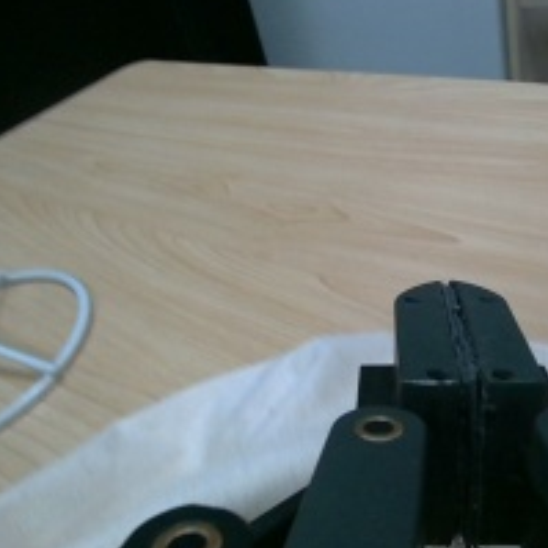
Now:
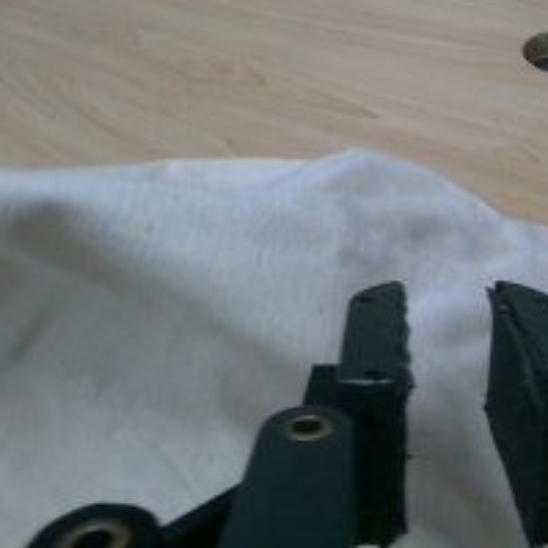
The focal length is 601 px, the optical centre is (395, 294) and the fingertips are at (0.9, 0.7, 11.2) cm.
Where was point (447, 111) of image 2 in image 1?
[524, 228]
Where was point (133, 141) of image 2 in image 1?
[234, 287]
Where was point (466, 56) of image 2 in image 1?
[533, 171]
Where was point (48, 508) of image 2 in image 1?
out of view
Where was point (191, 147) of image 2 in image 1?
[288, 287]
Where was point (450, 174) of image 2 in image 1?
[537, 292]
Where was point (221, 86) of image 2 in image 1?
[308, 226]
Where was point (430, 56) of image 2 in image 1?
[499, 175]
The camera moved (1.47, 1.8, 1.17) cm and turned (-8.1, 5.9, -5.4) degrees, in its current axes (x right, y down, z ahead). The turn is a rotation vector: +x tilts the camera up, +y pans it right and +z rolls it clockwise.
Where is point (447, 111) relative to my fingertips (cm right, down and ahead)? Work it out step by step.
Match in image 1: (524, 228)
Lens distortion: small
Corrected for the turn = (524, 228) rotated by (8.1, -5.9, 5.4) degrees = (472, 152)
Parallax in y = 152 - 111 = 41 px
Pixels from centre = 152 - 294 = -142 px
Depth = (focal length × move down - pixels from centre × move ahead) / parallax = (601 × 1.8 - (-142) × 1.17) / 41 = (1081.8 - (-166.14)) / 41 = 1247.94 / 41 = 30.4 cm
Right of the camera = (x - centre x) × depth / focal length = (447 - 395) × 30.4 / 601 = 2.6 cm
Down from the camera = (y - centre y) × depth / focal length = (111 - 294) × 30.4 / 601 = -9.3 cm
Offset = (right, down, depth) - fingertips = (2.6, -9.3, 30.4) - (0.9, 0.7, 11.2) = (1.7, -10.0, 19.2) cm
Would the fingertips close on that exact spot? no
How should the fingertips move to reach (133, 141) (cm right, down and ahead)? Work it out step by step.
Match in image 1: (234, 287)
Lens distortion: small
Corrected for the turn = (234, 287) rotated by (8.1, -5.9, 5.4) degrees = (168, 181)
Parallax in y = 181 - 141 = 40 px
Pixels from centre = 181 - 294 = -113 px
Depth = (focal length × move down - pixels from centre × move ahead) / parallax = (601 × 1.8 - (-113) × 1.17) / 40 = (1081.8 - (-132.21)) / 40 = 1214.01 / 40 = 30.4 cm
Right of the camera = (x - centre x) × depth / focal length = (133 - 395) × 30.4 / 601 = -13.3 cm
Down from the camera = (y - centre y) × depth / focal length = (141 - 294) × 30.4 / 601 = -7.7 cm
Offset = (right, down, depth) - fingertips = (-13.3, -7.7, 30.4) - (0.9, 0.7, 11.2) = (-14.2, -8.4, 19.2) cm
Would the fingertips close on that exact spot? no
